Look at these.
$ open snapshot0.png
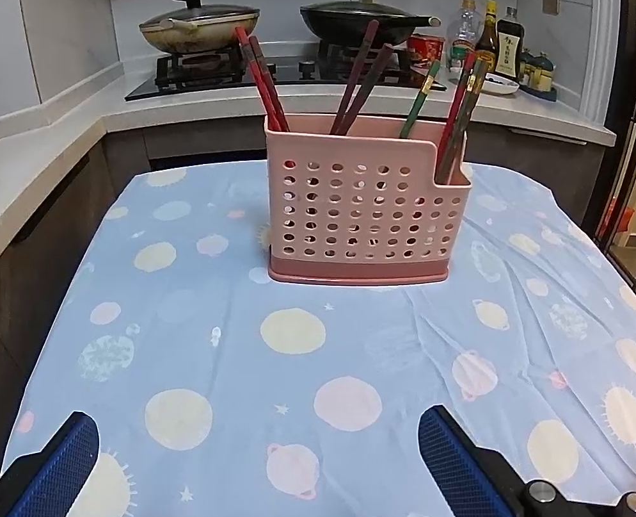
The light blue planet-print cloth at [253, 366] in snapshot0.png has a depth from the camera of 29.2 cm.
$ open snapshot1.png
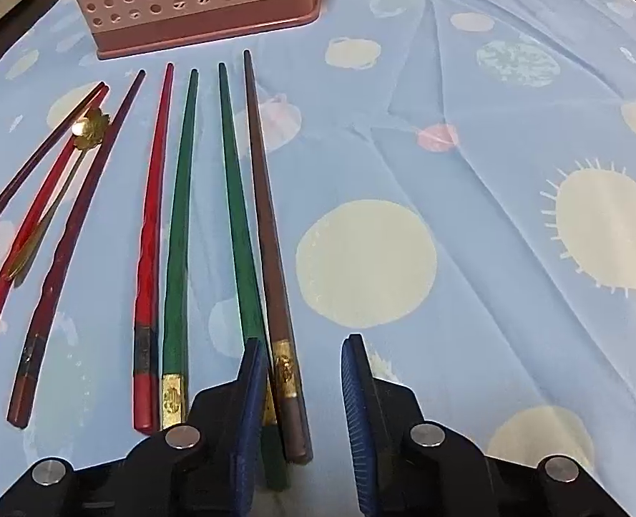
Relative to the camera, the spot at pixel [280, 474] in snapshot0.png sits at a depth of 22.3 cm.
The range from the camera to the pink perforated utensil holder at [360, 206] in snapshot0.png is 33.1 cm.
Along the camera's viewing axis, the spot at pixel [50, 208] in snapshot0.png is 49.7 cm out.
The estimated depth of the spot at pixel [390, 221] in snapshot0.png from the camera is 34.2 cm.
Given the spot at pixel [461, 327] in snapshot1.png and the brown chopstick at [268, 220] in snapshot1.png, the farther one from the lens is the brown chopstick at [268, 220] in snapshot1.png.
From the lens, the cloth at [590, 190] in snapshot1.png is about 16.3 cm away.
